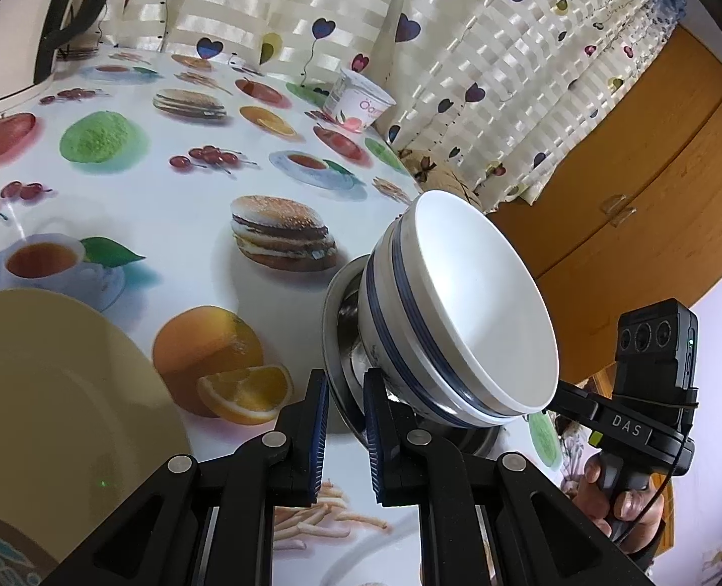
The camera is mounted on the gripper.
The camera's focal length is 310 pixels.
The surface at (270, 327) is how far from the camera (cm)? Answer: ~18.4 cm
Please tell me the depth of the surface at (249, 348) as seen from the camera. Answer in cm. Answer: ~16.8 cm
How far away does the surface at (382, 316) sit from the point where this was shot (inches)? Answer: ~4.4 in
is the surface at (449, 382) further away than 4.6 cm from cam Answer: yes
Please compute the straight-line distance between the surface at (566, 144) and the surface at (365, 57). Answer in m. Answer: ~0.703 m
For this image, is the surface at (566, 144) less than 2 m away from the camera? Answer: yes
